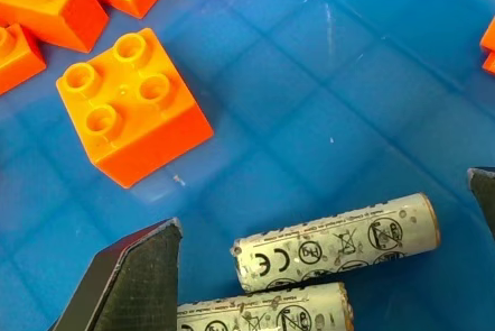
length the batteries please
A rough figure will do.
Tip to tip, the batteries measures about 50 millimeters.
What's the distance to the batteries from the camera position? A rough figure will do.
Looking through the camera, the batteries is about 108 millimeters away.
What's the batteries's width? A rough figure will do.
The batteries is roughly 14 millimeters across.
